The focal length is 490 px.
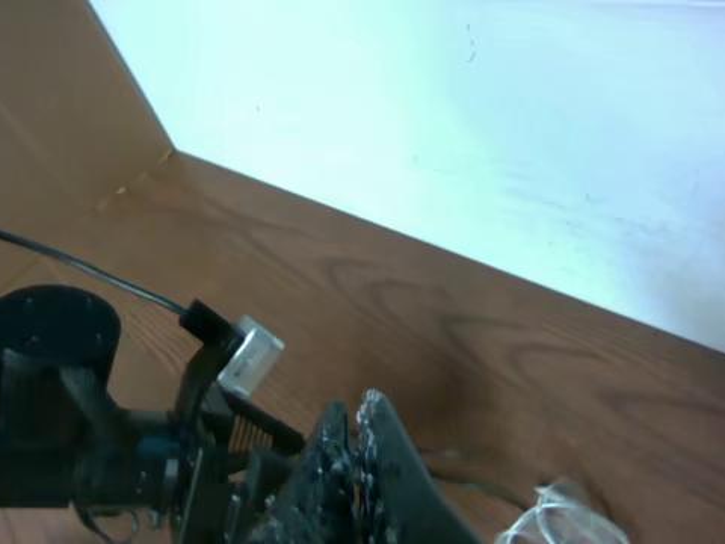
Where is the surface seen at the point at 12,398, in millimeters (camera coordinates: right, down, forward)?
(-157, 56, 212)

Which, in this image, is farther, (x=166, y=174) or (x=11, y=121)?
(x=166, y=174)

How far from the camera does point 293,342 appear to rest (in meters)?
0.652

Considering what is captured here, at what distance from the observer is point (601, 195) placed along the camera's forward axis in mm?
477

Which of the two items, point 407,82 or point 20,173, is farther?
point 20,173

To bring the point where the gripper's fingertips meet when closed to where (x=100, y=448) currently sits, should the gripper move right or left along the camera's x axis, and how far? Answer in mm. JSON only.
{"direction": "left", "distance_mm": 136}

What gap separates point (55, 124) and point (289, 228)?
48.4cm

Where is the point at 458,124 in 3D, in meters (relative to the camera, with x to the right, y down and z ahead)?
(0.101, -0.156, 0.523)

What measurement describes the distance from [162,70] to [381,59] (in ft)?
1.657

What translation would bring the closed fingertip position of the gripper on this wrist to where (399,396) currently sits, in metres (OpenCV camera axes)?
(0.046, 0.110, 0.476)

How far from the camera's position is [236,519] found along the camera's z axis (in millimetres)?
258

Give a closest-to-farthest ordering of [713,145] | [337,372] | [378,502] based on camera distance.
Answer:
[378,502] < [713,145] < [337,372]

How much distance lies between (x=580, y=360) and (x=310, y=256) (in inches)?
15.61

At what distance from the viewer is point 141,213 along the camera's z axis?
3.025 feet

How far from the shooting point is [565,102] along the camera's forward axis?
0.431 metres

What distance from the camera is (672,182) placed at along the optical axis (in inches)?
16.67

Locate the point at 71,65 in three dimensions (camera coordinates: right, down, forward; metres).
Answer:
(-0.518, -0.367, 0.845)

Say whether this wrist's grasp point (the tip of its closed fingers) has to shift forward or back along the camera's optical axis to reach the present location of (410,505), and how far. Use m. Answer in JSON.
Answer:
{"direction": "back", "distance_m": 0.033}

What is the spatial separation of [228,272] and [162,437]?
1.650ft

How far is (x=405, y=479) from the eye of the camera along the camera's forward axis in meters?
0.067

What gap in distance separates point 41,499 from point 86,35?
86.8 centimetres

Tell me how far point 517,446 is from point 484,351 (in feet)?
0.381

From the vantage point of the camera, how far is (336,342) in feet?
2.093

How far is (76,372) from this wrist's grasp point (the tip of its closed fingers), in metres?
0.180

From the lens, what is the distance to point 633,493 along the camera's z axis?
18.16 inches

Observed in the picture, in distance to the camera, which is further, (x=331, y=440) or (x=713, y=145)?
(x=713, y=145)

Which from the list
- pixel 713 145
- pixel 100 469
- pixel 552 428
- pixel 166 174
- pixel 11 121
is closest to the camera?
pixel 100 469
